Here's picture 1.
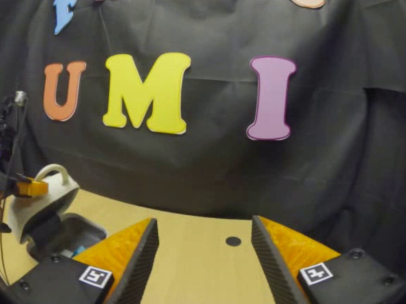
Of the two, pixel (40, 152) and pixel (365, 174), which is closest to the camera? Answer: pixel (365, 174)
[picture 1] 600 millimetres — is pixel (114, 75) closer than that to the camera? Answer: no
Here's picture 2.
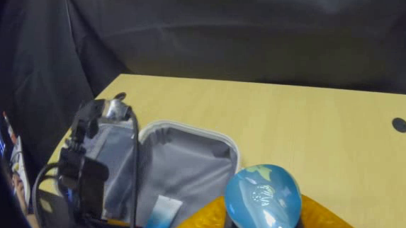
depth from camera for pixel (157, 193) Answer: about 382 millimetres
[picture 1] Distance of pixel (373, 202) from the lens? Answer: about 698 millimetres
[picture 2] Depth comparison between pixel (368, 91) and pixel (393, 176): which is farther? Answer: pixel (368, 91)
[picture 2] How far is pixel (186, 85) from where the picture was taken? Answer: about 675 millimetres
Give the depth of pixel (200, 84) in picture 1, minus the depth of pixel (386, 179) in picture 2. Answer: 420 millimetres
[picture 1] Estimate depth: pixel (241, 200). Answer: about 830 millimetres
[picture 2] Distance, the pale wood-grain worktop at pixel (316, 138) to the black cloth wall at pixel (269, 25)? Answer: about 351 millimetres
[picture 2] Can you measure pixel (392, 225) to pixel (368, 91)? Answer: about 480 millimetres
